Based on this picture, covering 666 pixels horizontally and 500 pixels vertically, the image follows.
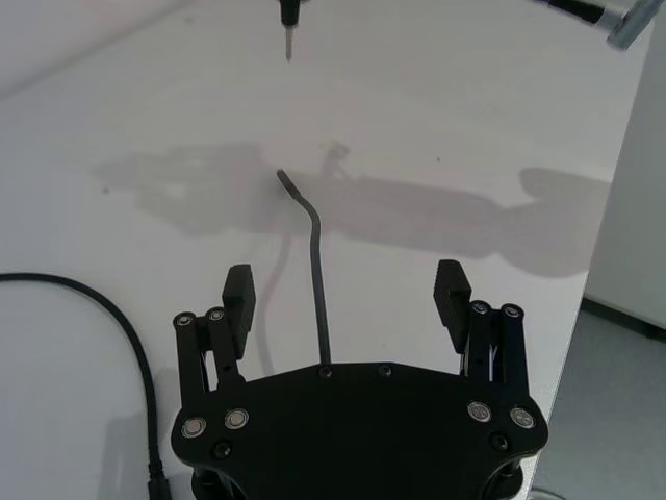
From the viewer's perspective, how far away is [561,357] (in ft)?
0.831

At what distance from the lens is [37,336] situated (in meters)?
0.241

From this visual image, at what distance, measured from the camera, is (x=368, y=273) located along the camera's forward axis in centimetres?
28.7

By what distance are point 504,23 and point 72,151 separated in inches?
18.26

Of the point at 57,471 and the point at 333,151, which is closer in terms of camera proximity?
the point at 57,471

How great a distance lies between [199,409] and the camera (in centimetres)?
10.2

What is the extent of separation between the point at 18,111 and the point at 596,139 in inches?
20.27

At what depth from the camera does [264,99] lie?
0.381 m

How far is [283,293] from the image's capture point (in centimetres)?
27.2

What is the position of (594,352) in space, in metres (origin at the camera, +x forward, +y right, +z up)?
(0.918, 0.587, -0.246)

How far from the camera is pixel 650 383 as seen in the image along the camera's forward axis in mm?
885

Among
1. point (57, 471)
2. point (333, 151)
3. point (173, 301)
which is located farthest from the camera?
point (333, 151)

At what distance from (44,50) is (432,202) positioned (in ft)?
1.239

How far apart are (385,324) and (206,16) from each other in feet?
1.300

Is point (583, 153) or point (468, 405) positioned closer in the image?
point (468, 405)

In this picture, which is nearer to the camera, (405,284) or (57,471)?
(57,471)

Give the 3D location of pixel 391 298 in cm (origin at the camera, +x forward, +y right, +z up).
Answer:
(27.4, 3.8, -3.7)

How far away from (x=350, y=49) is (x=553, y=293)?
0.309 meters

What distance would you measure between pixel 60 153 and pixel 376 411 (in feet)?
1.161

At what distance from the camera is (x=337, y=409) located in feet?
0.331

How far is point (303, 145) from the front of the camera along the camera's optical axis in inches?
13.95

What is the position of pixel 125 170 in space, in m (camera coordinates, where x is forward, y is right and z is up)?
(0.332, -0.170, 0.060)

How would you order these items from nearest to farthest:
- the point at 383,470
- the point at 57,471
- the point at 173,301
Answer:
the point at 383,470, the point at 57,471, the point at 173,301
